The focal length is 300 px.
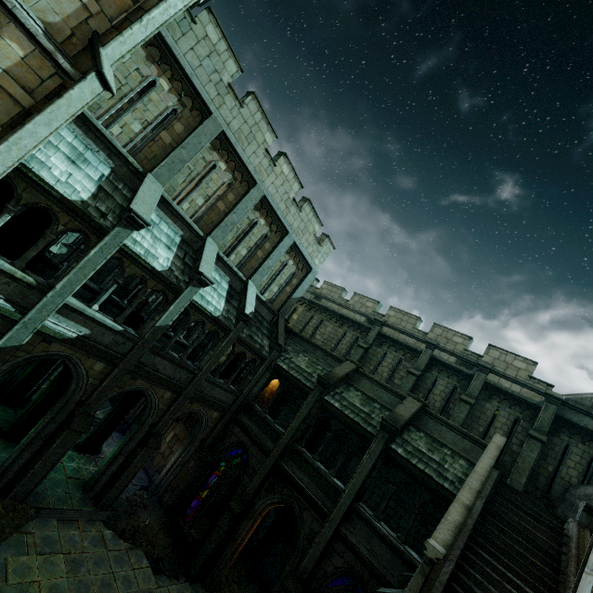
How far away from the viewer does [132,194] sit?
1021 cm

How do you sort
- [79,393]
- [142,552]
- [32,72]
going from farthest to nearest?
1. [142,552]
2. [79,393]
3. [32,72]

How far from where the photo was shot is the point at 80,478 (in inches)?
482

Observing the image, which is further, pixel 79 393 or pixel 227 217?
pixel 227 217

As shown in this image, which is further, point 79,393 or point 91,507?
point 91,507

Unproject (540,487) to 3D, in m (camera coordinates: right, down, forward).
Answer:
(10.24, 8.02, 12.46)

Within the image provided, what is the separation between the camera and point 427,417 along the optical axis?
12.9 meters

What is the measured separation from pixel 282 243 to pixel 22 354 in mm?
11077

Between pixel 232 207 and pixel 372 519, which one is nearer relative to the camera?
pixel 372 519

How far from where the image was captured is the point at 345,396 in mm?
14199

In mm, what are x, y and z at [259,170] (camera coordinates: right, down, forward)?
(-1680, -5698, 13409)

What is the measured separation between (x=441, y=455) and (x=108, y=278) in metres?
17.0

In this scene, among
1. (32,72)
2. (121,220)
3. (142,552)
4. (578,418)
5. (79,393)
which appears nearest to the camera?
(32,72)

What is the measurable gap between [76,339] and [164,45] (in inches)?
388

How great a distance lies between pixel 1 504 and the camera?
8.96 meters

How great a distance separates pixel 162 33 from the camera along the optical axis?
9.41m

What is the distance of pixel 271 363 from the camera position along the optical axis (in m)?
16.1

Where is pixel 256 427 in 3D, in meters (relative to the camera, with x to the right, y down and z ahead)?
(-1.98, 6.47, 14.68)

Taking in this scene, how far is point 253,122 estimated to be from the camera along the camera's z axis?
1249cm

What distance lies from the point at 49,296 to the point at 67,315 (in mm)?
885

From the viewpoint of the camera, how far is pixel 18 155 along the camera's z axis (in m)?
6.48

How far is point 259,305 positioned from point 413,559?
11.9 metres

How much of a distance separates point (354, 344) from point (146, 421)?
1303 cm
